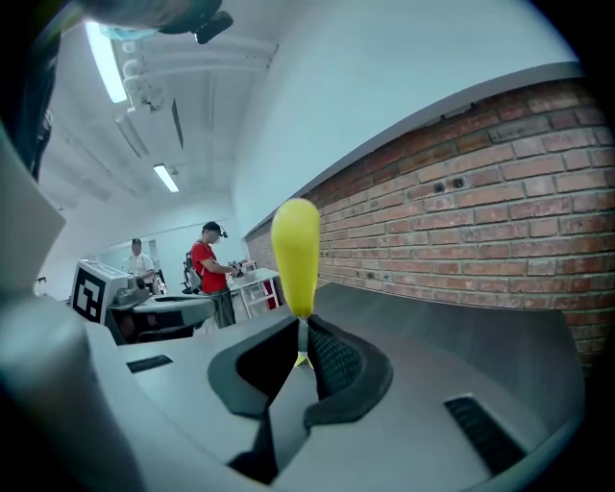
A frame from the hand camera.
**So how far away from us is the point at [260, 322] in this picture, in inches? Leave out the unit.**
26.3

**Quick sanity check: the point at [206, 135] more than 50 in out from the camera? Yes or no?**
yes

**Quick check: how far is the point at [206, 135] from the point at [386, 179], in inches? Leave out the unit.**
109.5

